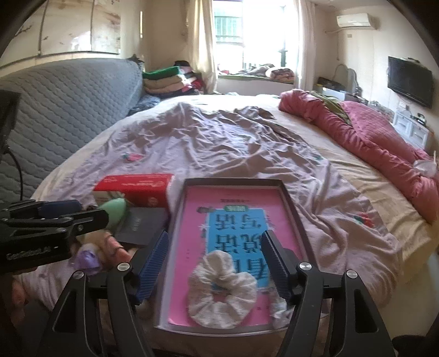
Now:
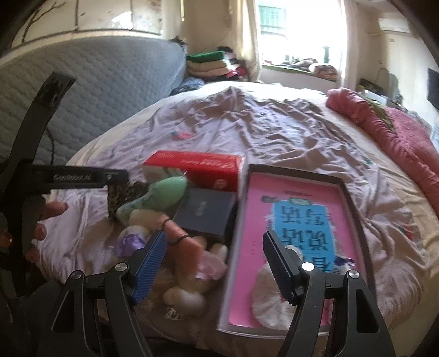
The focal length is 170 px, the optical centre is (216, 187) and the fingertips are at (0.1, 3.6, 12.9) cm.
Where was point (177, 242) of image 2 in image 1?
[114, 253]
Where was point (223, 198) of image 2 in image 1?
[155, 213]
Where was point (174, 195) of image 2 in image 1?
[115, 215]
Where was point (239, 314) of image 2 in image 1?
[178, 315]
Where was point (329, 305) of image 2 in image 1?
[271, 303]
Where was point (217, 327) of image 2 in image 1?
[161, 327]
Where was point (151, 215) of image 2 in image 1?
[99, 233]
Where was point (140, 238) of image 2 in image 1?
[91, 253]
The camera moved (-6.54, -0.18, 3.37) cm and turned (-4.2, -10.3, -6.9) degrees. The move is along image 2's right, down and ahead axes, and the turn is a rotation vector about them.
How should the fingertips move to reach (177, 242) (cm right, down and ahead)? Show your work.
In image 1: (114, 253)
Lens distortion: too large to triangulate
Estimated depth ~ 17.6 cm
Right of the camera ~ -4.3 cm
Down from the camera ~ 6.0 cm
From the fingertips = (right, down, depth) - fingertips = (-4.3, 6.0, 17.6) - (0.1, 3.6, 12.9) = (-4.4, 2.4, 4.7) cm
If I closed now, would that point be between the fingertips? no
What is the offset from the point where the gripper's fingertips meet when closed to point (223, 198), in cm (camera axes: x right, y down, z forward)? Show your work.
In image 1: (155, 213)
Lens distortion: too large to triangulate
Estimated depth ~ 24.5 cm
Right of the camera = (x - centre x) * depth / focal length = (223 - 216) * 24.5 / 170 = 1.0 cm
Down from the camera = (y - centre y) * depth / focal length = (198 - 187) * 24.5 / 170 = 1.6 cm
From the fingertips = (right, down, depth) - fingertips = (1.0, 1.6, 24.5) - (0.1, 3.6, 12.9) = (0.9, -2.0, 11.6) cm
If I closed now, would that point be between the fingertips? no
